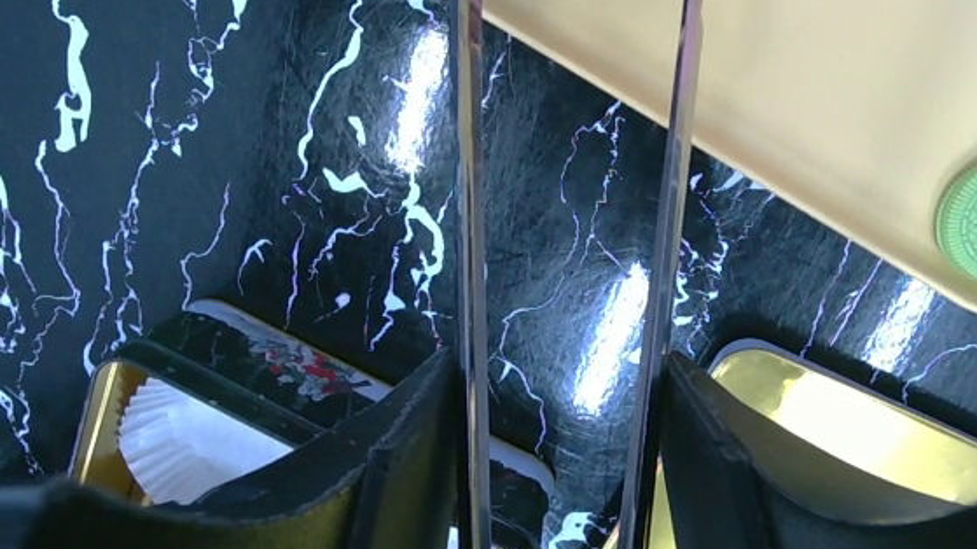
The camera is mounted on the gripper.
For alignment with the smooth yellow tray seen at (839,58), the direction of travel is right.
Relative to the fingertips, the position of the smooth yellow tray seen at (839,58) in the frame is higher.
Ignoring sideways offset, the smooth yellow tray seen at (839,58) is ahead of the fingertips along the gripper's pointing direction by 0.113 metres.
